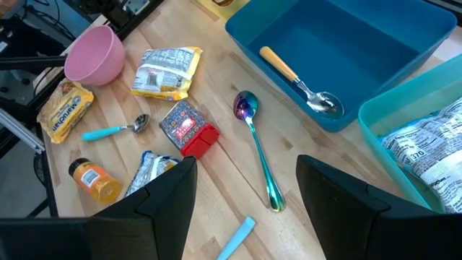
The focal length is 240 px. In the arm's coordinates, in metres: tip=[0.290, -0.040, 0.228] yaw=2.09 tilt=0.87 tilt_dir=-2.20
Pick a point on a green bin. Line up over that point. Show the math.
Green bin: pixel (426, 151)
Where the gripper would land: (318, 209)
Offset right in the image ≈ 0.120 m
Offset up in the image ≈ 0.050 m
Image right, in the arm's axes = (cos(yaw), sin(yaw)) = (cos(2.09), sin(2.09)) = (-0.496, 0.868)
Image up, in the arm's axes = (-sin(yaw), cos(yaw)) = (-0.868, -0.496)
Move = offset right × image right + offset up × image up = 0.120 × (-0.496, 0.868) + 0.050 × (-0.868, -0.496) = (-0.103, 0.079) m
Target = tip + move = (0.290, -0.040) + (-0.103, 0.079) = (0.187, 0.039) m
Length of the move = √((-0.103)² + 0.079²) = 0.130 m
Lined up before the move (within 0.02 m)? 0.130 ≥ 0.02, so no
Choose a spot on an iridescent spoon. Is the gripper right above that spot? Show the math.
Iridescent spoon: pixel (271, 187)
Where the gripper would land: (318, 209)
Offset right in the image ≈ -0.056 m
Offset up in the image ≈ 0.031 m
Image right, in the arm's axes = (cos(yaw), sin(yaw)) = (cos(2.09), sin(2.09)) = (-0.496, 0.868)
Image up, in the arm's axes = (-sin(yaw), cos(yaw)) = (-0.868, -0.496)
Move = offset right × image right + offset up × image up = -0.056 × (-0.496, 0.868) + 0.031 × (-0.868, -0.496) = (0.001, -0.064) m
Target = tip + move = (0.290, -0.040) + (0.001, -0.064) = (0.291, -0.104) m
Length of the move = √(0.001² + (-0.064)²) = 0.064 m
Lined up (within 0.02 m)? 0.064 ≥ 0.02, so no
